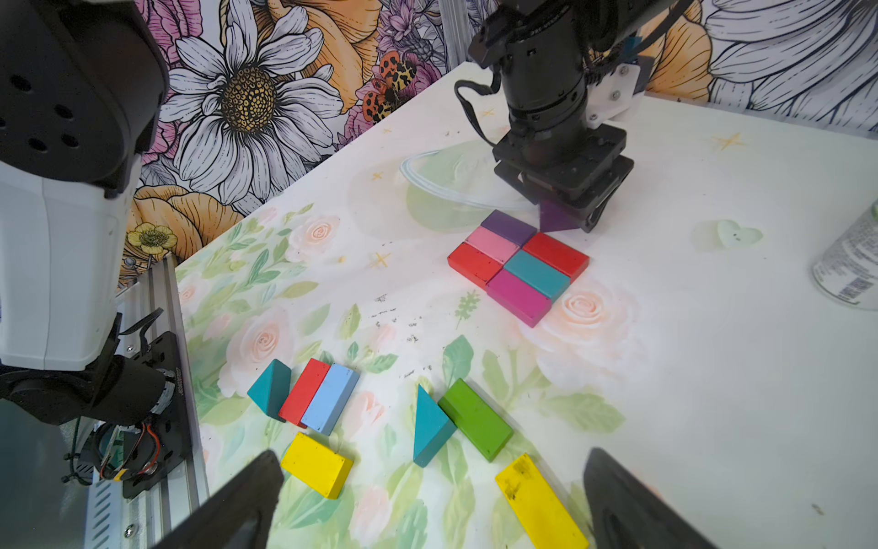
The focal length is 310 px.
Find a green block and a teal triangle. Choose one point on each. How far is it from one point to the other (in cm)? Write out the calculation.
Green block: at (474, 417), depth ≈ 25.1 cm
Teal triangle: at (428, 428), depth ≈ 24.3 cm
Gap across the image ≈ 3.8 cm
Depth gap = 25.1 - 24.3 = 0.8 cm
Straight-line distance = sqrt(gap across the image^2 + depth gap^2) = sqrt(3.8^2 + 0.8^2) = 3.9 cm
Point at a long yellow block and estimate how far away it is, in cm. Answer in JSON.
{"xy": [538, 503], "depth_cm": 20.9}
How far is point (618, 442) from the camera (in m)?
0.23
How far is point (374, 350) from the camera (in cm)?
33.1
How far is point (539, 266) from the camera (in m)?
0.31
